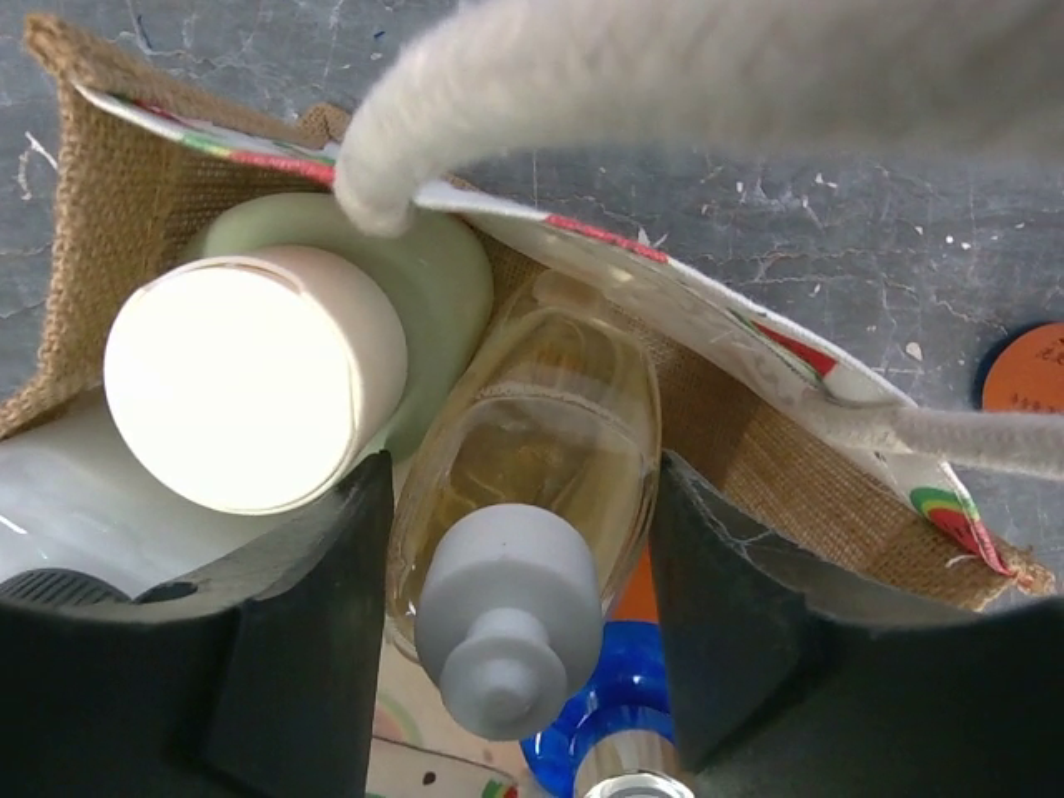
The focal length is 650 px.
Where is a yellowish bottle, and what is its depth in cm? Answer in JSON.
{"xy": [522, 516], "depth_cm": 11.3}
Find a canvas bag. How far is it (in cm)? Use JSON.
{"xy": [157, 153], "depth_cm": 12.2}
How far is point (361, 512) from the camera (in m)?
0.11
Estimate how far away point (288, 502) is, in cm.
11.9
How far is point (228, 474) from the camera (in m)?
0.12
